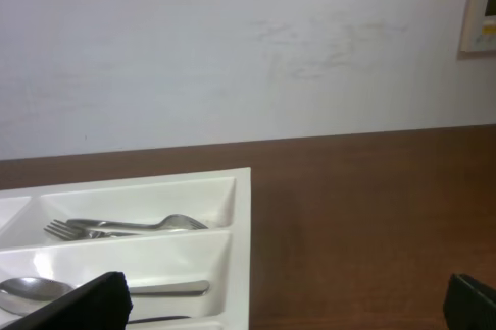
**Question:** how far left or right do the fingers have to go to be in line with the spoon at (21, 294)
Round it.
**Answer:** 24 centimeters left

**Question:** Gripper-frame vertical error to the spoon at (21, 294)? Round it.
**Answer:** 16 centimeters down

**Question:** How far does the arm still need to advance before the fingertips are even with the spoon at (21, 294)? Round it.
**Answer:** 15 centimeters

